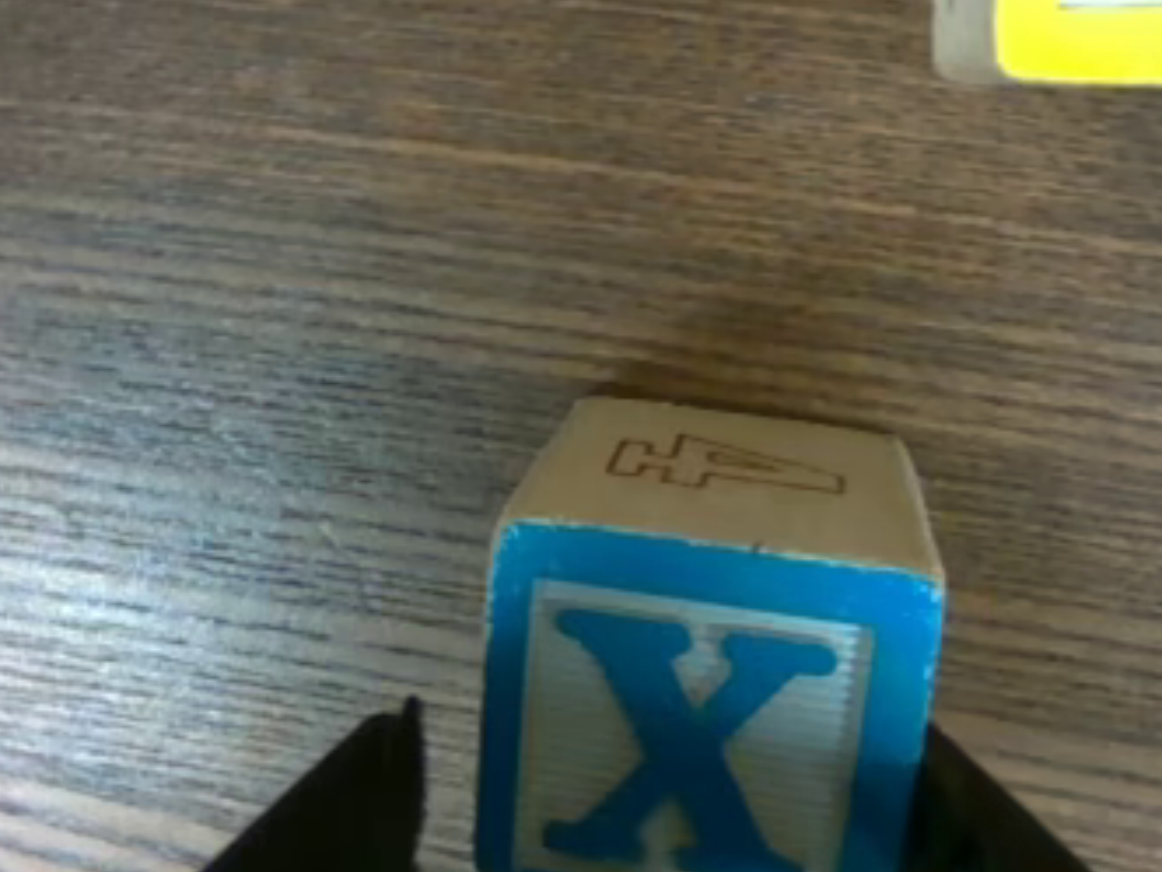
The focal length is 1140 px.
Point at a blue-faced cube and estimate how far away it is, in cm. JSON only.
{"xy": [712, 653], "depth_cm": 7.8}
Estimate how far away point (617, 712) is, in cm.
8.0
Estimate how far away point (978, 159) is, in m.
0.093
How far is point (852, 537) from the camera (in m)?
0.080
